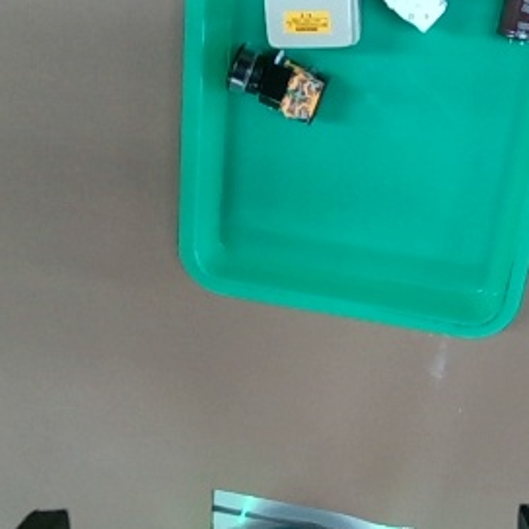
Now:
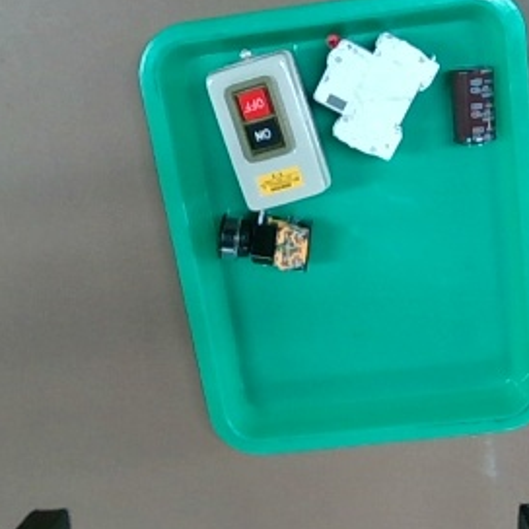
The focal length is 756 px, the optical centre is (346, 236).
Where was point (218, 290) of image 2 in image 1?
[218, 121]
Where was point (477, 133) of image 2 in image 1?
[522, 29]
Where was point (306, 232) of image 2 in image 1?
[320, 85]
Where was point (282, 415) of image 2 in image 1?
[250, 263]
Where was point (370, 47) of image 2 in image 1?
out of view
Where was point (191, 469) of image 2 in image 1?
[149, 292]
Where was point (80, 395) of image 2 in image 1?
[58, 190]
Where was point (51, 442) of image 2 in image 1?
[20, 229]
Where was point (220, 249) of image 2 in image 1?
[230, 79]
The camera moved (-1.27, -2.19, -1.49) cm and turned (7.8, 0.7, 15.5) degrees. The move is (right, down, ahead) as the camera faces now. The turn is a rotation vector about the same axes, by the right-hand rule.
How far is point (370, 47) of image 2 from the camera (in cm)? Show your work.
Same point in image 1: out of view, so can't triangulate
Estimated depth ≈ 52.6 cm
